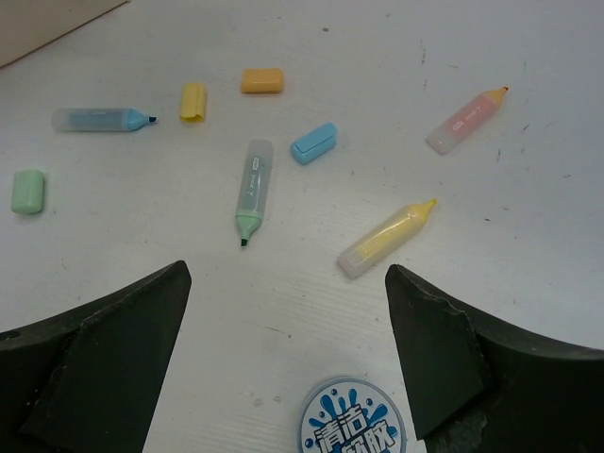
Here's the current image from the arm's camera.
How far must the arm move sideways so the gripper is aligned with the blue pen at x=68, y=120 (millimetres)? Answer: left 228
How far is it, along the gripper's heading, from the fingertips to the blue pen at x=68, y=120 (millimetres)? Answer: 233
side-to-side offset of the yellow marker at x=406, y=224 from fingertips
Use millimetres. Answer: right 94
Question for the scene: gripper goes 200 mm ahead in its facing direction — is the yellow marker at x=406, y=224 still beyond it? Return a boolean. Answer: False
